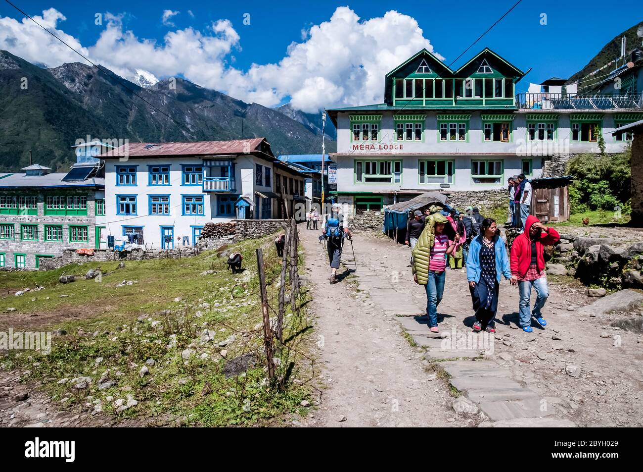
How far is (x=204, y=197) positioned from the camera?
114ft

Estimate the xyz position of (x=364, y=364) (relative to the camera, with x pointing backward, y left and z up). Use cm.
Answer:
(-585, -65, -194)

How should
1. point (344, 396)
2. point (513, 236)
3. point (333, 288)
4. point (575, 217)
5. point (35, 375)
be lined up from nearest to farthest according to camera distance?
point (344, 396), point (35, 375), point (333, 288), point (513, 236), point (575, 217)

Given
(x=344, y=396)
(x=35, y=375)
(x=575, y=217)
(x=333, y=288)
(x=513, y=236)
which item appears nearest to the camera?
(x=344, y=396)

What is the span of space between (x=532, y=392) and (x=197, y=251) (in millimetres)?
26017

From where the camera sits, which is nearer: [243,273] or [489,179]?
[243,273]

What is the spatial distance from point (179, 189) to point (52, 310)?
23.9 metres

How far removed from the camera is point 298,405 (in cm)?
471

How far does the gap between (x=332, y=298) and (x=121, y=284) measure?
11.5 meters

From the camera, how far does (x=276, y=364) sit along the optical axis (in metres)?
5.79

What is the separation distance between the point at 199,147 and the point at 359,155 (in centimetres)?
1489

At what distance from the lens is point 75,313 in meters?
11.6

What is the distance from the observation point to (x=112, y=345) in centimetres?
812

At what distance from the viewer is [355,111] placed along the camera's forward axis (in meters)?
31.2

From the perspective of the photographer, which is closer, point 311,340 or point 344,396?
point 344,396

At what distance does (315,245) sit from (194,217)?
702 inches

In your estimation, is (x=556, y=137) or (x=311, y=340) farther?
(x=556, y=137)

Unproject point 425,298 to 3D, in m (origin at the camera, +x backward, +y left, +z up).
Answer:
(-9.48, -2.55, -1.54)

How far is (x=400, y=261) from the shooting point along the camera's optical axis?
49.5 feet

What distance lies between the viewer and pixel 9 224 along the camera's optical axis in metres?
40.2

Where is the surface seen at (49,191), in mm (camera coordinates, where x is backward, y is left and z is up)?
(-38812, 27250, 4463)

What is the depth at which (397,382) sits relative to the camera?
206 inches

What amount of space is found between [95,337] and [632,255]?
12462 mm
